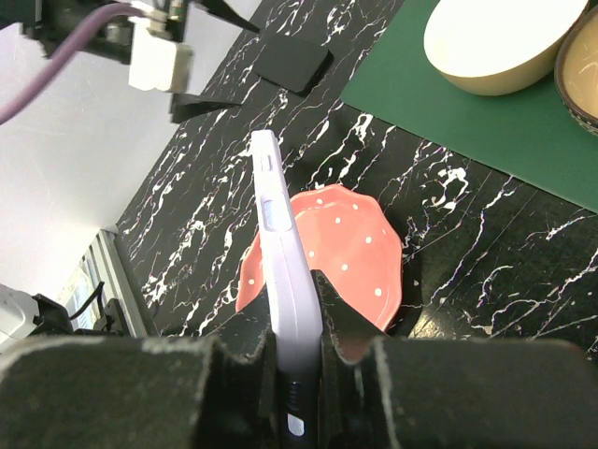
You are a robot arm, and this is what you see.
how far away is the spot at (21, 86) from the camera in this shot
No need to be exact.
About 0.57m from the camera.
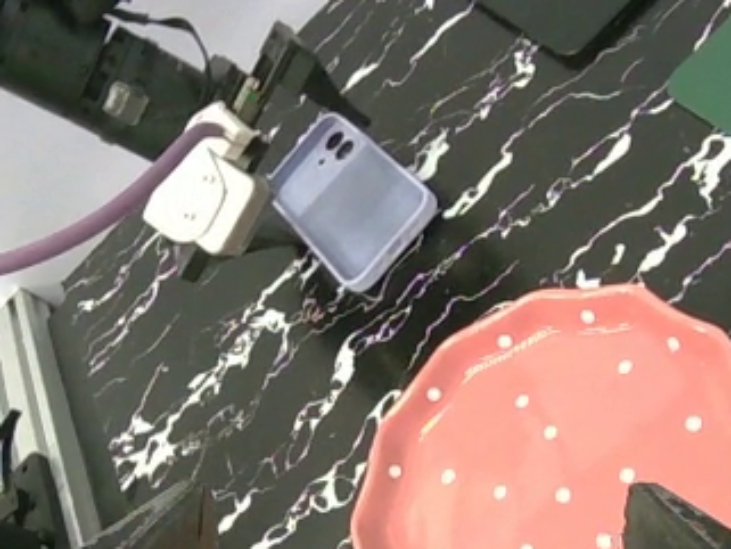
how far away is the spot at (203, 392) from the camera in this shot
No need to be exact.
About 0.58m from the camera.
